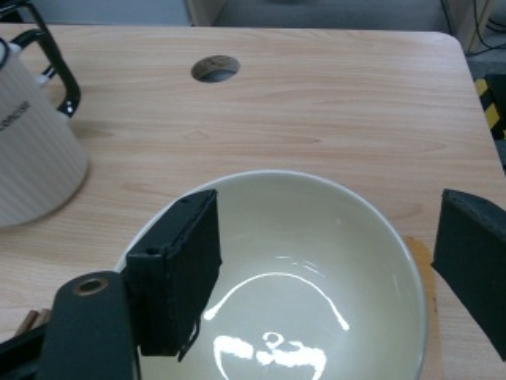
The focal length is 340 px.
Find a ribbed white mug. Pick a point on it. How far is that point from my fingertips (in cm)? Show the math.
Where the fingertips would meet: at (324, 209), depth ≈ 11.2 cm
Ribbed white mug: at (11, 149), depth ≈ 19.9 cm
Ahead = object depth − fingertip depth = 19.9 − 11.2 = 8.7 cm
Right of the fingertips ≈ -17.6 cm
Down from the fingertips ≈ -3.0 cm
Distance = √(ahead² + right² + down²) = √(8.7² + (-17.6)² + (-3.0)²) = 19.9 cm
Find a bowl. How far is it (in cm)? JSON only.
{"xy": [296, 268], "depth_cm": 19.1}
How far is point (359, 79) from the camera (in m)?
0.325
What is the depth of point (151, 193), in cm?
24.9
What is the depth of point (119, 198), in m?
0.248
